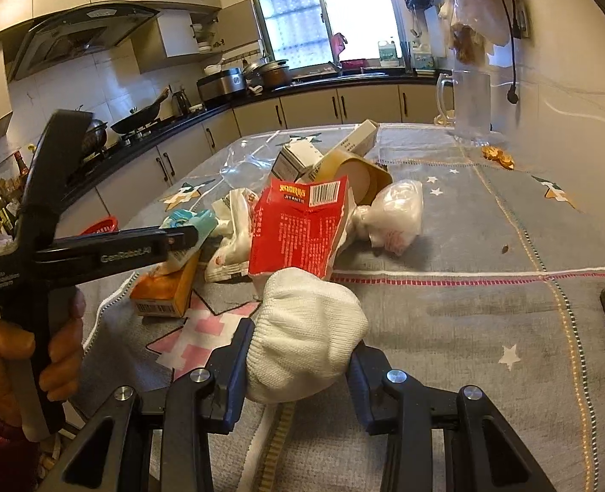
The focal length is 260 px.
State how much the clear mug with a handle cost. Can't tell from the photo.
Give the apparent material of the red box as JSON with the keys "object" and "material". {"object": "red box", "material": "cardboard"}
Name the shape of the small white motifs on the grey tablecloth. Stars.
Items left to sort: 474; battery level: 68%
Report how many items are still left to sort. There are 474 items left to sort.
What's the distance to the spot at x=175, y=66 from the camera position? No need to be exact. 1596 millimeters.
The spot seen at x=393, y=214 is how far from the camera? No need to be exact. 189 millimeters.
Would you say the spot at x=91, y=288 lies more than 600 millimeters from where the camera is? Answer yes or no. No.
Is the balled white knit cloth seen at x=304, y=338 in front of the torn red carton seen at x=300, y=231, as seen from the camera? Answer yes or no. Yes.
